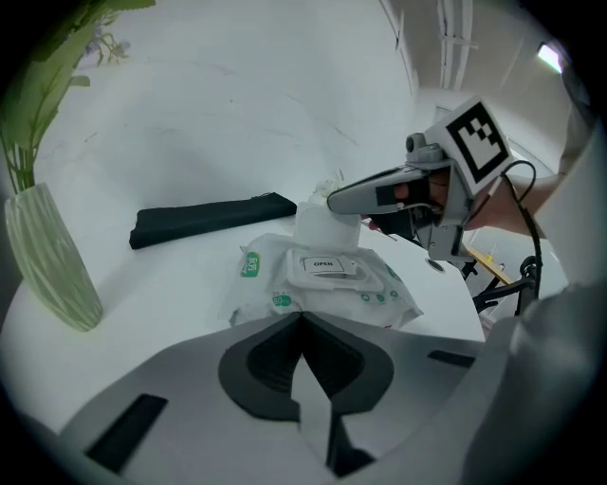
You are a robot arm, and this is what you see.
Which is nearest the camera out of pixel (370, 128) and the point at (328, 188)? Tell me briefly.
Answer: It looks like the point at (328, 188) is nearer.
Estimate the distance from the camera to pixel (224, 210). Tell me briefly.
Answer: That's 10.8 in.
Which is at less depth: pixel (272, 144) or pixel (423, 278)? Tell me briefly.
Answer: The nearer one is pixel (423, 278).
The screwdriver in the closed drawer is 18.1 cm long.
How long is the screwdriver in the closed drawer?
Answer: The screwdriver in the closed drawer is 18.1 cm long.
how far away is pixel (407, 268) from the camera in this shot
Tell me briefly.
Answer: The camera is 10.5 in from pixel (407, 268).
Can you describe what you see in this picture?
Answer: A white table holds a pack of wipes, a long black item and a pale green vase with leafy stems, while another gripper with a black and white marker reaches in from the right.
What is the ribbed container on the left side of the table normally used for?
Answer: Holding flowers
